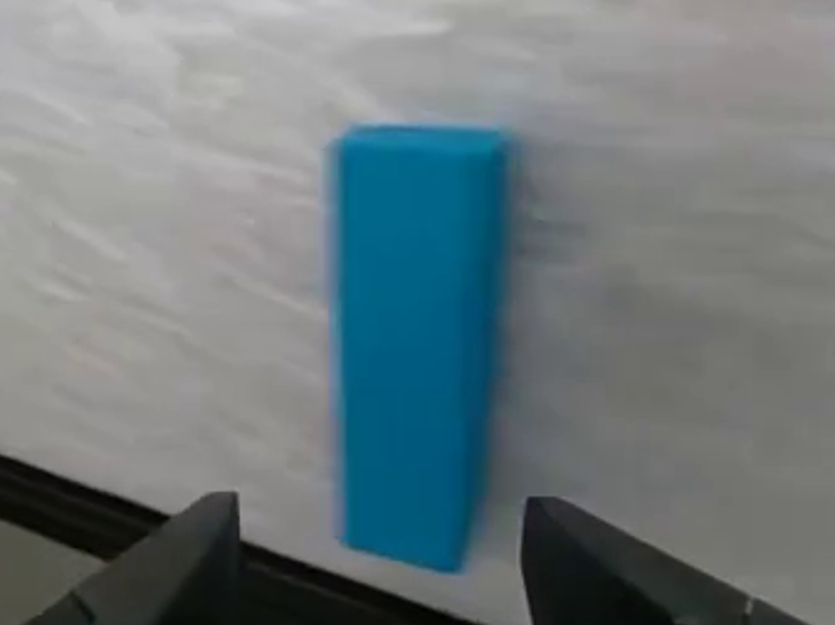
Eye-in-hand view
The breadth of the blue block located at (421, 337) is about 0.028 m.
